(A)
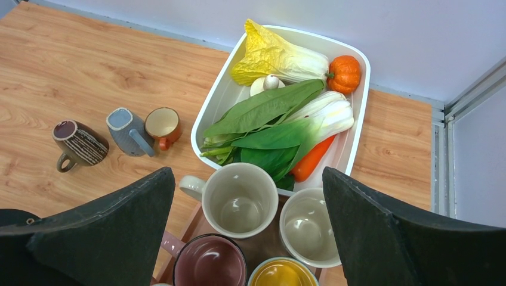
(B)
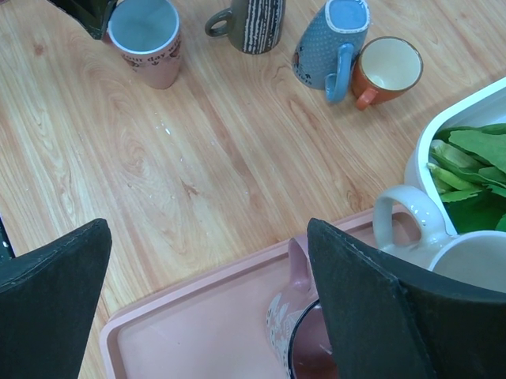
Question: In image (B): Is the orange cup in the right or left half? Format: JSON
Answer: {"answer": "right"}

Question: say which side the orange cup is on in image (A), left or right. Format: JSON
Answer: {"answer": "left"}

